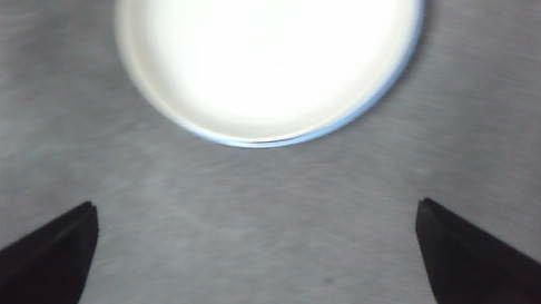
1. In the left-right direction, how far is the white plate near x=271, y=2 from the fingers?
1.0 cm right.
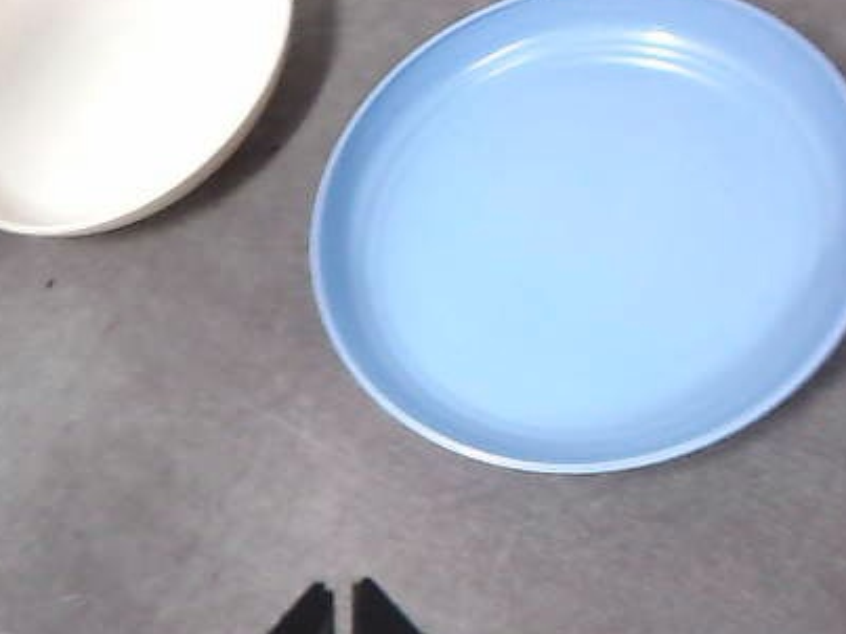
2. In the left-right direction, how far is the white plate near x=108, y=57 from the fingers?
11.4 cm left.
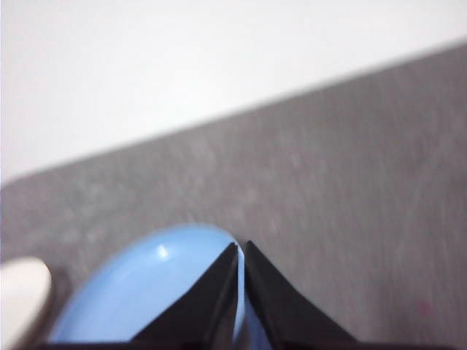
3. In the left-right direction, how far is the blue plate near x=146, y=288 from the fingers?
9.9 cm left.
